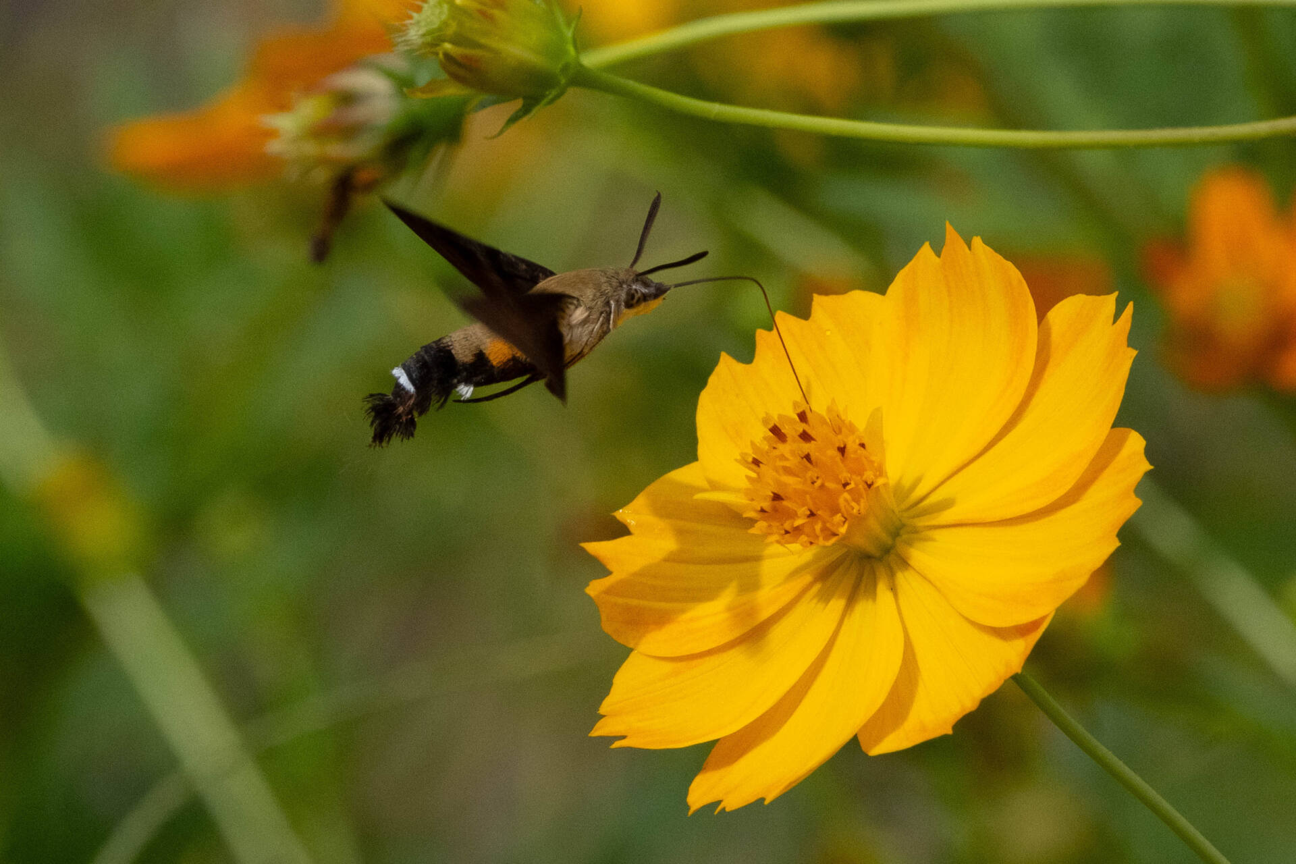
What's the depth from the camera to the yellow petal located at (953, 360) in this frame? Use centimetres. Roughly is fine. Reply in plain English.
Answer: Estimated at 15 cm.
